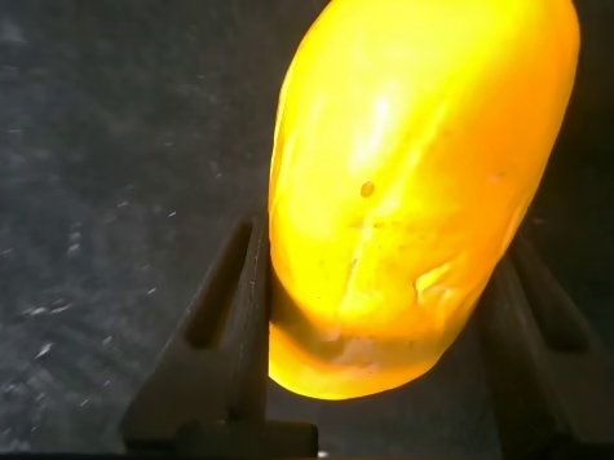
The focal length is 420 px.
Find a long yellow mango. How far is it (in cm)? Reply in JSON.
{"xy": [425, 91], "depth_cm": 7.8}
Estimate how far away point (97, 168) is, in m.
0.14
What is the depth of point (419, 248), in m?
0.09
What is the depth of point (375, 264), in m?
0.09
